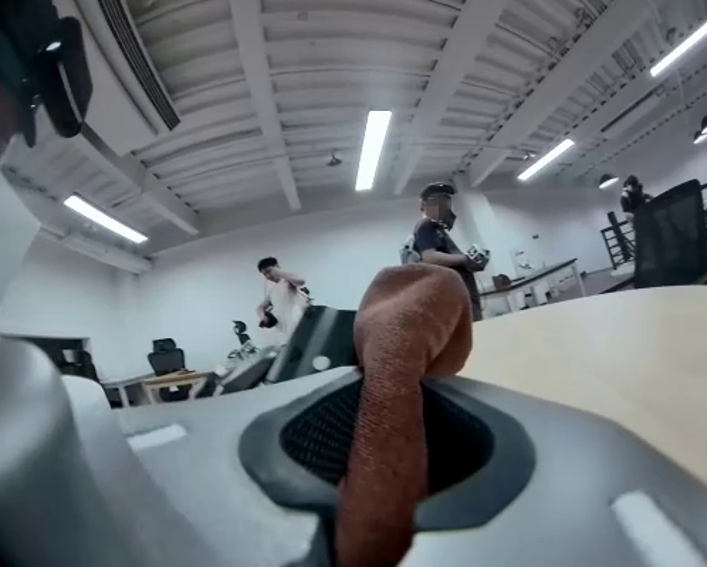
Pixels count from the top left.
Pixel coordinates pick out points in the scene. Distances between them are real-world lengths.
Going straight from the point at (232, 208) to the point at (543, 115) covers 5.21 m.
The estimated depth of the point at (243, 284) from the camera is 3.36 m.
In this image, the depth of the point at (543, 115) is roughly 1.74 m.
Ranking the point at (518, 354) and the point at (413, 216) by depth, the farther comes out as the point at (413, 216).
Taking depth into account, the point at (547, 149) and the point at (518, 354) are 5.09 m apart.
